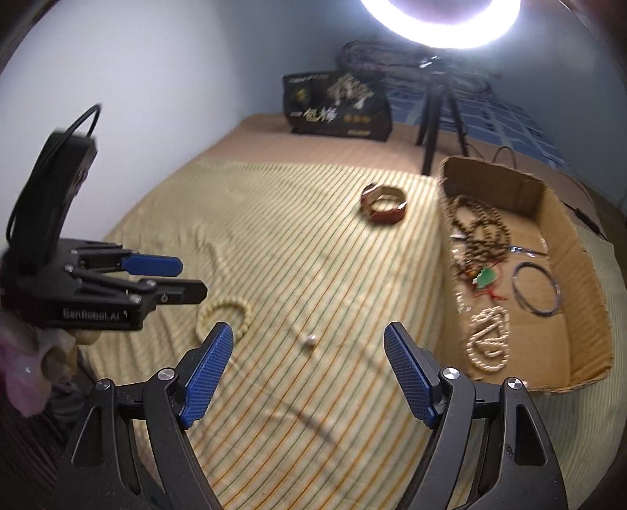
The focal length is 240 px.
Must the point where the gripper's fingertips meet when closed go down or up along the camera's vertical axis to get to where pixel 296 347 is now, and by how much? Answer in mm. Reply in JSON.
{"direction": "down", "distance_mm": 35}

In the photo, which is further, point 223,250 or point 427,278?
point 223,250

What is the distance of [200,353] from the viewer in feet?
0.281

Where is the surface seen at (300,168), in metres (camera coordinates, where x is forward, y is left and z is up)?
(0.377, 0.014, 0.152)

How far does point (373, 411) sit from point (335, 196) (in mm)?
257

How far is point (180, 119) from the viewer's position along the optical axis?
455 millimetres

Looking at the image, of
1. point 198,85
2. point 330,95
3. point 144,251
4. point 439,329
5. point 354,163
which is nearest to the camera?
point 439,329

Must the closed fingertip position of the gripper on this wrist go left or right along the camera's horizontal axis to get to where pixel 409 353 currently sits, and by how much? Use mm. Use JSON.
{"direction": "right", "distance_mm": 38}

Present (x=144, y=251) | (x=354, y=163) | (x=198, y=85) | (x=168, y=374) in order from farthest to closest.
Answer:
1. (x=198, y=85)
2. (x=354, y=163)
3. (x=144, y=251)
4. (x=168, y=374)

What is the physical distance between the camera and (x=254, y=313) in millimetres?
218

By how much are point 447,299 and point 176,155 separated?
24.34 inches

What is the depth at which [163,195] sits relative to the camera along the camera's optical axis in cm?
41.8

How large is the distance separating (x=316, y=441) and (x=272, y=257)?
18.4 cm

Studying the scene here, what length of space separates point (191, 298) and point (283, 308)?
84 millimetres

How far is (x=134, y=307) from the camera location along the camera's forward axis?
10.3cm

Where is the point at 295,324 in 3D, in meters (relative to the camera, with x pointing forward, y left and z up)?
(0.202, 0.012, -0.055)

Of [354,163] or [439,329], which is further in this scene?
[354,163]

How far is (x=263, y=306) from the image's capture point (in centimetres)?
22.0

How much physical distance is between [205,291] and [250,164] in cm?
31.7

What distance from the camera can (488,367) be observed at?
0.439ft

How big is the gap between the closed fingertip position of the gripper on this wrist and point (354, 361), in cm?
7.0

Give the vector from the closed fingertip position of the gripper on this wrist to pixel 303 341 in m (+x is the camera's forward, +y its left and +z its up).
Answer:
(0.062, 0.006, -0.030)

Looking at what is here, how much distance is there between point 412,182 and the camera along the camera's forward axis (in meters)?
0.307

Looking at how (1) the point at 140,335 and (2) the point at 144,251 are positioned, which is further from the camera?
(2) the point at 144,251

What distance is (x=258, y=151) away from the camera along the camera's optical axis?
46.3 centimetres

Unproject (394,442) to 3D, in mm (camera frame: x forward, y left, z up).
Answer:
(126, -60, -127)

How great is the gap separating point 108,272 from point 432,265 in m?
0.294
